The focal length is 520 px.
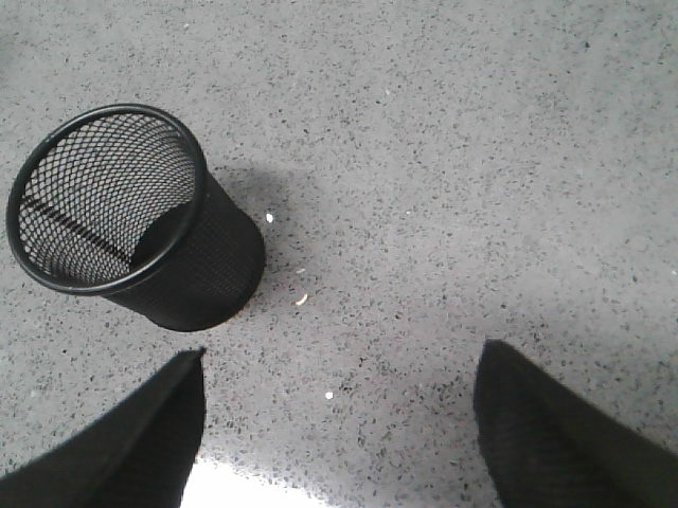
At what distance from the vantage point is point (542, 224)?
28.6 cm

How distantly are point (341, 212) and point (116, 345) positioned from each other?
15.0 cm

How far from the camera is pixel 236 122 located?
13.49 inches

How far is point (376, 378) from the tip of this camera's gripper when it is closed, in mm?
157

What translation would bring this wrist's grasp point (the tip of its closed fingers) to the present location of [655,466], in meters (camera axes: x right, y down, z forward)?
(0.039, -0.003, -0.050)

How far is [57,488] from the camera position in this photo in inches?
2.59

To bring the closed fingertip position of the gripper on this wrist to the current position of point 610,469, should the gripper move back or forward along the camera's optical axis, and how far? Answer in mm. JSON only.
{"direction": "back", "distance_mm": 51}

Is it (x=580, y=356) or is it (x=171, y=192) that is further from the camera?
(x=171, y=192)

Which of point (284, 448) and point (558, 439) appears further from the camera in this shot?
point (284, 448)

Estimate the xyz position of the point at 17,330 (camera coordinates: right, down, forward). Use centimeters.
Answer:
(-19.2, 5.2, 30.9)

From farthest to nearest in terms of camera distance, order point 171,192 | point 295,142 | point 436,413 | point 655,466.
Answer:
point 295,142 > point 171,192 > point 436,413 > point 655,466

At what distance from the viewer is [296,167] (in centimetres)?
32.3

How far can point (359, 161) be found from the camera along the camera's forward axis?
318 mm

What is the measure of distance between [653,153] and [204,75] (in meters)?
0.28

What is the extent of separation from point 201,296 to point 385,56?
0.20 meters

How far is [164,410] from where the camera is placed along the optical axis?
0.09m

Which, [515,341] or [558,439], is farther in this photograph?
[515,341]

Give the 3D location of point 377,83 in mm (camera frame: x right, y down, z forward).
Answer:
(23, -104, 338)

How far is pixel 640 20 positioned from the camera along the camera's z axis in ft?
1.07

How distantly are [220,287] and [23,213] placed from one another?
0.307ft

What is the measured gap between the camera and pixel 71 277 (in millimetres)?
235

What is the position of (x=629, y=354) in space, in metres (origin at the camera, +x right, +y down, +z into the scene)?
(0.140, 0.054, 0.256)

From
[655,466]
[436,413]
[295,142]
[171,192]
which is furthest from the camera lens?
[295,142]

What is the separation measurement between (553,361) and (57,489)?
0.24 m

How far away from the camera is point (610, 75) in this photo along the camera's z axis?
0.31 meters

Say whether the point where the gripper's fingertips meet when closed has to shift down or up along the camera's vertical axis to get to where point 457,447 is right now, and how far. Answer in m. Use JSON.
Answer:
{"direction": "down", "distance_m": 0.067}

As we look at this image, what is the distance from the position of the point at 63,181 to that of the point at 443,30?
0.816ft
